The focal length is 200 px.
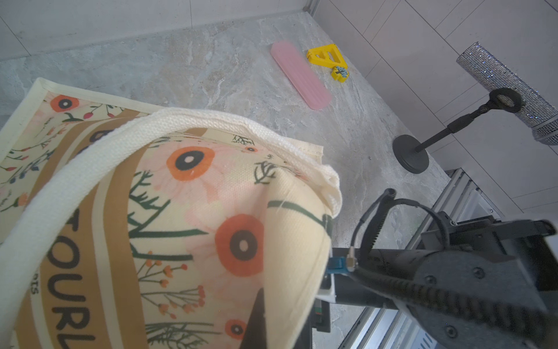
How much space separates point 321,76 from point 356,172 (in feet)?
0.967

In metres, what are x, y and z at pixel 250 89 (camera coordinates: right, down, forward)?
(-0.052, -0.207, 0.467)

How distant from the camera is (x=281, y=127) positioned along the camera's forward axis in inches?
17.93

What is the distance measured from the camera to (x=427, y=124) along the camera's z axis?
626mm

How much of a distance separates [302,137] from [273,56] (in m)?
0.246

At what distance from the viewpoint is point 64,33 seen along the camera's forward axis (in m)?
0.363

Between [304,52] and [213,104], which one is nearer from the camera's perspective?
[213,104]

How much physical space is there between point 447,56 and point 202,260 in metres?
0.752

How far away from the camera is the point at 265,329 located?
65 mm

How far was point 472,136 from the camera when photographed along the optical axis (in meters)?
0.562

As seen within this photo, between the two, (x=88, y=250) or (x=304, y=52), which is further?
(x=304, y=52)

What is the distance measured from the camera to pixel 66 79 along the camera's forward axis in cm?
34.7

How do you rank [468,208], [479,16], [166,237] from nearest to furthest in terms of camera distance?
[166,237] < [479,16] < [468,208]

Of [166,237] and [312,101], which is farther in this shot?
[312,101]

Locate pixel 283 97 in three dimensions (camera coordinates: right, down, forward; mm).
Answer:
(28, -198, 492)

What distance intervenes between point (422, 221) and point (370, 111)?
319 mm

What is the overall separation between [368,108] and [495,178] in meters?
0.409

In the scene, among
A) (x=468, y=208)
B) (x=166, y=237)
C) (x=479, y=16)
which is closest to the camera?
(x=166, y=237)

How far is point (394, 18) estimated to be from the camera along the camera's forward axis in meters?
0.567

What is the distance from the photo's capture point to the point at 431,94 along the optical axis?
58.5cm

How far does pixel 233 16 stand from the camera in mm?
546

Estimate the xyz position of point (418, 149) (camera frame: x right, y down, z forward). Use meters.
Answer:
(0.417, -0.085, 0.555)

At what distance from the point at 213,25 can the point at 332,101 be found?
1.215 feet
